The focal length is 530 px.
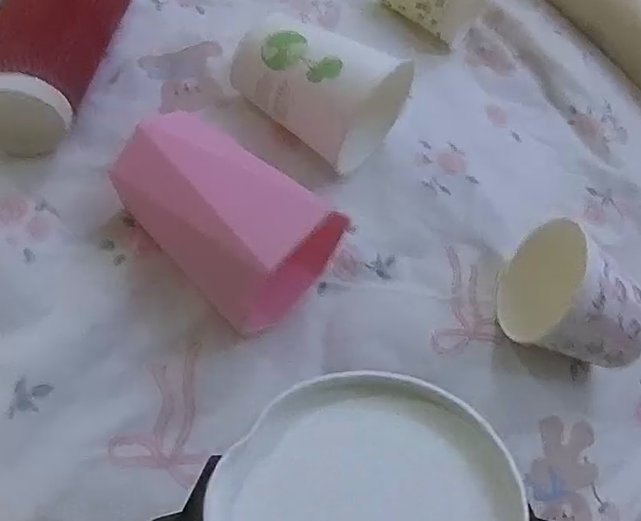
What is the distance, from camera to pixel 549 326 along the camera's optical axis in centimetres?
23.7

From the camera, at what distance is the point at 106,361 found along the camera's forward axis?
0.215m

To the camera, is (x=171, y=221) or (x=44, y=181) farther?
(x=44, y=181)

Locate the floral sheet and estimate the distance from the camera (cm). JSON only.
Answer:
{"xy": [9, 390], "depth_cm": 19.5}

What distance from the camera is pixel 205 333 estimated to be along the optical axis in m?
0.234

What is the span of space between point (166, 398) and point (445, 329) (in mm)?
144

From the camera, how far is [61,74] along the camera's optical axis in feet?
0.745

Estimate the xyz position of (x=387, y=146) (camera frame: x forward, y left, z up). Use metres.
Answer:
(0.314, -0.039, 0.069)

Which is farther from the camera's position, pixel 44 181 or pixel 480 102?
pixel 480 102

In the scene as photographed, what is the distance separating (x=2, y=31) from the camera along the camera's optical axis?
21.4cm

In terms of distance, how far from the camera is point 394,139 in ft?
1.045

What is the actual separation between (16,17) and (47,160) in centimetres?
7.9

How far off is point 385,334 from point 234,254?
0.099m

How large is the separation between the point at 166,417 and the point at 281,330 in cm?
6.7

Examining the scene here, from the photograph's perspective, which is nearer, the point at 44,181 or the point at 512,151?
the point at 44,181

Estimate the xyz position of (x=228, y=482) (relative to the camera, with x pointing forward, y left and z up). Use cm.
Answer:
(7.9, 1.5, -3.5)

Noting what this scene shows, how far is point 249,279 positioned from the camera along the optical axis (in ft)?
0.647

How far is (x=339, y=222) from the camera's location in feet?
0.747
